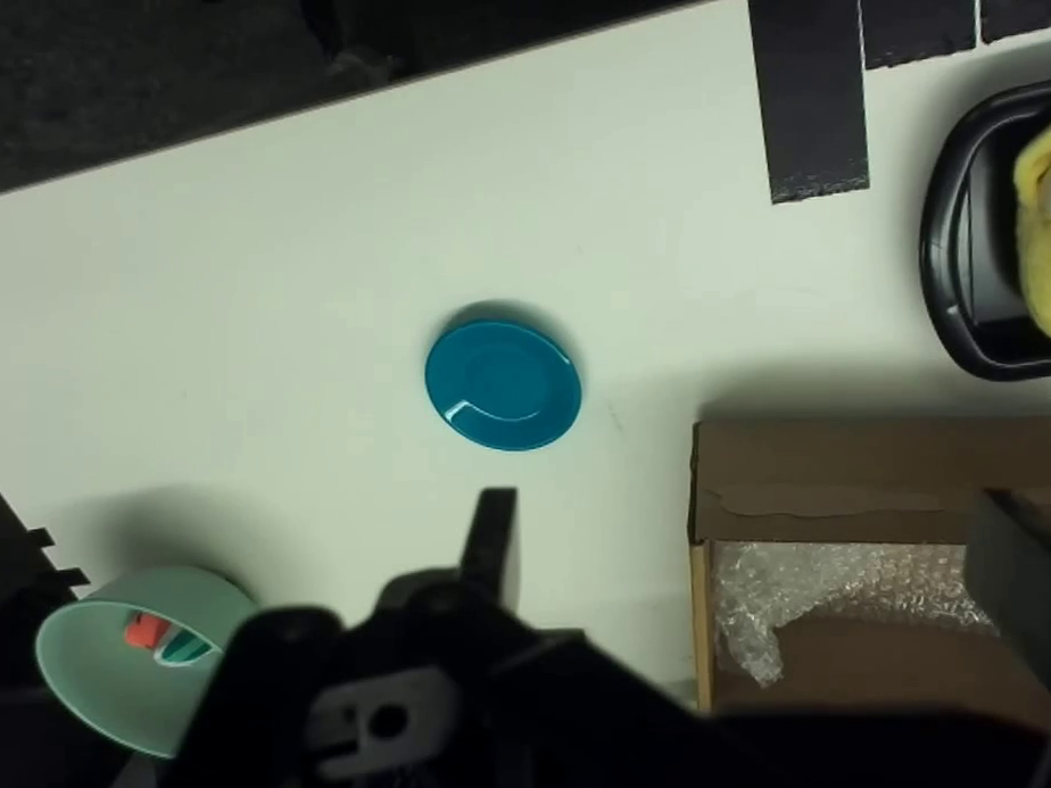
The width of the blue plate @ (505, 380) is 0.100 metres.
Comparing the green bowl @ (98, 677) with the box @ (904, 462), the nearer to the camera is the box.
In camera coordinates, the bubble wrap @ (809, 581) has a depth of 0.497 metres.
